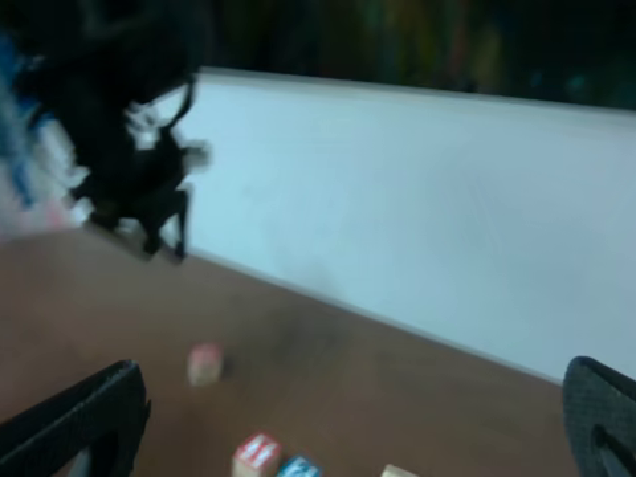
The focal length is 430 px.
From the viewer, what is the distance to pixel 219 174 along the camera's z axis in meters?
0.889

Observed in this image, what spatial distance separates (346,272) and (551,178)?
366mm

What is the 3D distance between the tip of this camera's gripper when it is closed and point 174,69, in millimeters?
370

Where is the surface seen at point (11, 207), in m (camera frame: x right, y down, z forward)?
(-0.781, -0.080, 1.145)

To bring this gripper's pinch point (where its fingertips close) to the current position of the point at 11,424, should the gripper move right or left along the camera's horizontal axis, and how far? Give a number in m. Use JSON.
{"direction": "left", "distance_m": 0.056}

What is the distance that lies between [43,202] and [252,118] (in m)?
0.728

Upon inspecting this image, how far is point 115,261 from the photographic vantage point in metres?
0.868

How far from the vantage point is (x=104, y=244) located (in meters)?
0.946

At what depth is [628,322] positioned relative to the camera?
1.720ft

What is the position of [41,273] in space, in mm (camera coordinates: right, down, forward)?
(-485, 62, 787)

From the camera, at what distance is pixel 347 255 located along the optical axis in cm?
75.4

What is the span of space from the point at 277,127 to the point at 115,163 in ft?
1.434

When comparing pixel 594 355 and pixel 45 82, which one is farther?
pixel 594 355

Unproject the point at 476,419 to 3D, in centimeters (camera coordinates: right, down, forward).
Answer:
(19.4, 22.2, 51.3)

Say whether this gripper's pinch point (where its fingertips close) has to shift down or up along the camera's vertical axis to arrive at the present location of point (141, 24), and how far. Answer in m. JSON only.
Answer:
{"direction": "up", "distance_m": 0.208}

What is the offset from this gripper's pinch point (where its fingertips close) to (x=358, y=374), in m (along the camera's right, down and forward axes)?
(0.050, 0.151, 0.489)

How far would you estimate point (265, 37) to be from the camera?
762mm

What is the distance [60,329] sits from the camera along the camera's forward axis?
2.060 feet

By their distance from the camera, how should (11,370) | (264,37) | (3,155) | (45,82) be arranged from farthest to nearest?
(3,155) > (264,37) > (11,370) > (45,82)

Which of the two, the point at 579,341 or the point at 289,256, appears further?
the point at 289,256

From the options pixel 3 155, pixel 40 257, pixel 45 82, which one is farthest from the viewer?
pixel 3 155

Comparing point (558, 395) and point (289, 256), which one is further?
point (289, 256)

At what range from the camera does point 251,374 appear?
56.6 cm

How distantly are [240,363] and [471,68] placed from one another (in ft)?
1.681

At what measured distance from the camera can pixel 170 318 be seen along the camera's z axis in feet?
2.234

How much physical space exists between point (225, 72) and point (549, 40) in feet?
1.840

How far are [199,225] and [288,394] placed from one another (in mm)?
524
